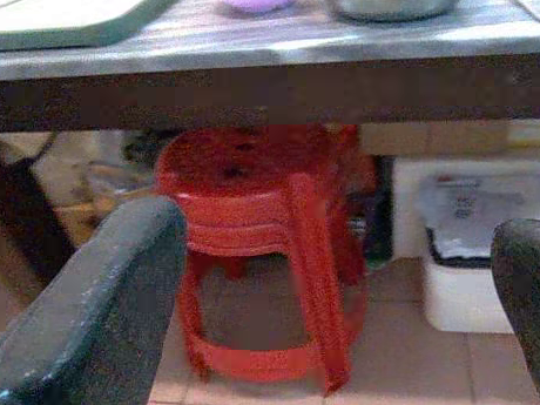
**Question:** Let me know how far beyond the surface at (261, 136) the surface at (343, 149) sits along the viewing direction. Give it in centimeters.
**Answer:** 20.5 centimetres

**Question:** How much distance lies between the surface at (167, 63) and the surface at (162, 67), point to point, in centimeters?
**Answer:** 0.6 centimetres

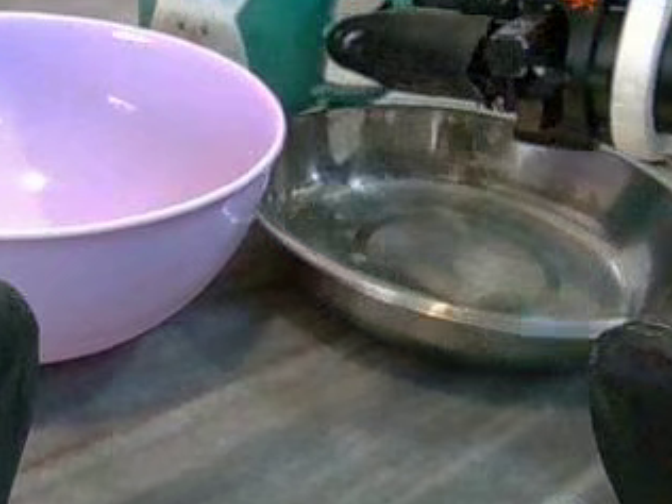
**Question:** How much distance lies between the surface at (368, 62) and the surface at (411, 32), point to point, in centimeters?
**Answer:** 2.3 centimetres

